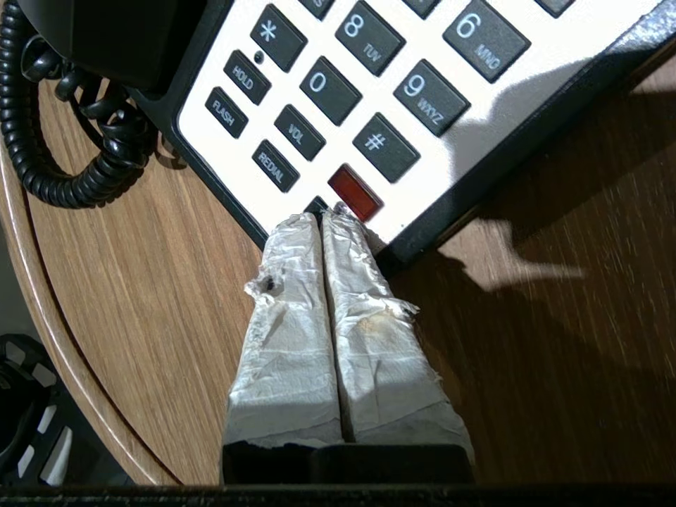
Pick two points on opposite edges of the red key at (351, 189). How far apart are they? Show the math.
True size ≈ 1.5 cm
Edge pixels: (335, 172), (375, 214)
Apparent size = √((375 − 335)² + (214 − 172)²) = 58 px
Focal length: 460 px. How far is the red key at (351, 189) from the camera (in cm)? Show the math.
Depth = focal length × true size ÷ apparent size = 460 × 1.5 ÷ 58 = 11.9 cm
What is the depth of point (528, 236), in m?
0.133
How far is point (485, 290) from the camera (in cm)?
14.2
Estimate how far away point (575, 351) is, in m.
0.133
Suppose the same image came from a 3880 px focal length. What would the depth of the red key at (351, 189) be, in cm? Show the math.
Depth = focal length × true size ÷ apparent size = 3880 × 1.5 ÷ 58 = 100.3 cm
